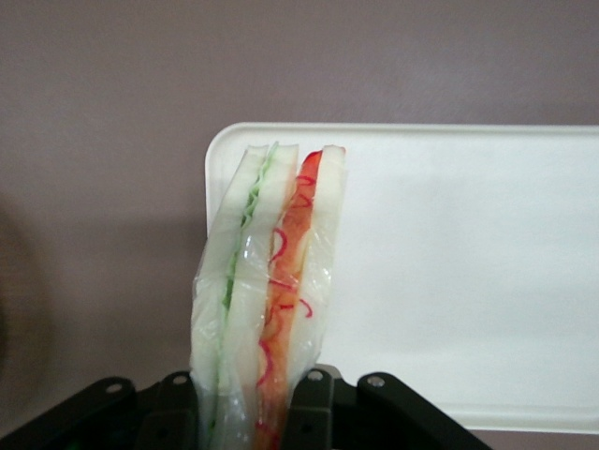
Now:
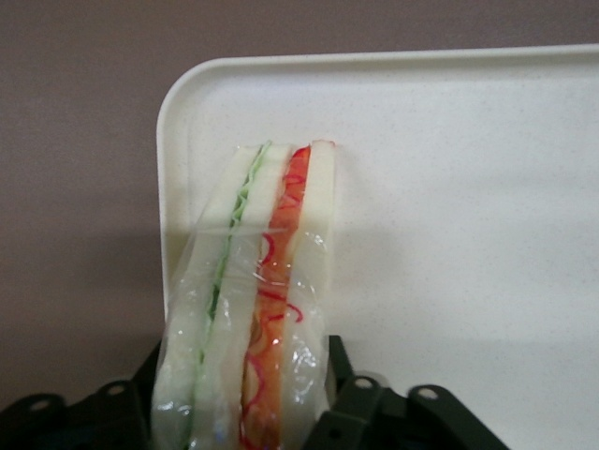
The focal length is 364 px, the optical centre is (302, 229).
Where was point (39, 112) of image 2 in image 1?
[124, 144]
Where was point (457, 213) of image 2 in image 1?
[377, 210]
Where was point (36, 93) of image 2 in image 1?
[122, 132]
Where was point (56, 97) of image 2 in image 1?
[135, 135]
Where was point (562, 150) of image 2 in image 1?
[432, 176]
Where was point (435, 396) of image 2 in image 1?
on the gripper
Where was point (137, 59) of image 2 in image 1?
[188, 114]
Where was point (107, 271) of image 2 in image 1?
[168, 244]
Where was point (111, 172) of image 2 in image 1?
[171, 182]
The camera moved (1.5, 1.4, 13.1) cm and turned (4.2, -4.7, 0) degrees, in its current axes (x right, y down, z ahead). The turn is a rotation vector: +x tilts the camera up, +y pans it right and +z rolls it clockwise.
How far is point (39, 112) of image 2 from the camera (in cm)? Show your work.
Match in image 1: (124, 144)
Lens distortion: small
Corrected for the turn = (124, 144) rotated by (-4.2, 4.7, 0) degrees = (162, 174)
Disparity in x = 162 − 39 = 123 px
Pixels from centre = 162 − 302 = -140 px
Depth = (focal length × move right − pixels from centre × move ahead) / disparity = (364 × 1.5 − (-140) × 13.1) / 123 = (546 − (-1834)) / 123 = 2380 / 123 = 19.3 cm
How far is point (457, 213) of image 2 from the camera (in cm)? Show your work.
Match in image 1: (377, 210)
Lens distortion: small
Corrected for the turn = (377, 210) rotated by (-4.2, 4.7, 0) degrees = (409, 237)
Disparity in x = 409 − 457 = -48 px
Pixels from centre = 409 − 302 = 107 px
Depth = (focal length × move right − pixels from centre × move ahead) / disparity = (364 × 1.5 − 107 × 13.1) / (-48) = (546 − 1401.7) / (-48) = -855.7 / (-48) = 17.8 cm
